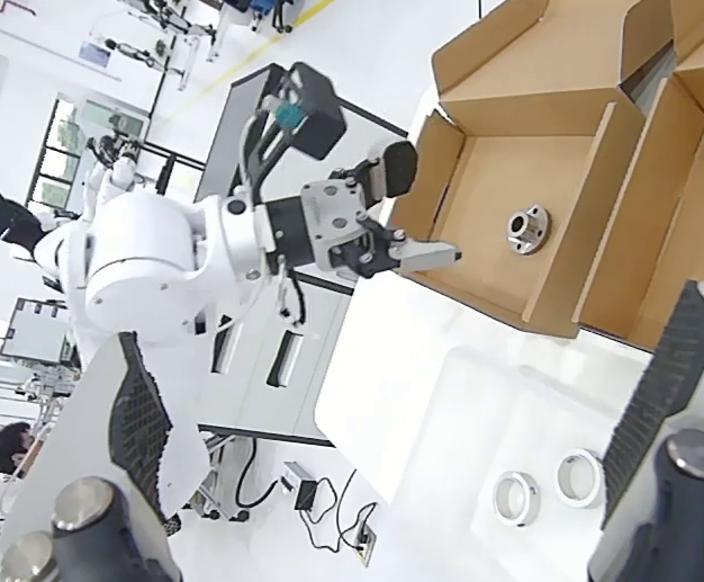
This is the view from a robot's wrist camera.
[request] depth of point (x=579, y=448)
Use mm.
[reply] 448 mm.
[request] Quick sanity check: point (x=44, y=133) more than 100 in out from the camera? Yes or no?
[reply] Yes.
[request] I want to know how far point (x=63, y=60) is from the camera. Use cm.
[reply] 583.5 cm.
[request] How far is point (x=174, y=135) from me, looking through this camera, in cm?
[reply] 540.1 cm.
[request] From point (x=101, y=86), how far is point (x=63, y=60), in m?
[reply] 0.401 m.
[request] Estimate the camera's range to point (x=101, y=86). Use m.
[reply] 5.993 m.
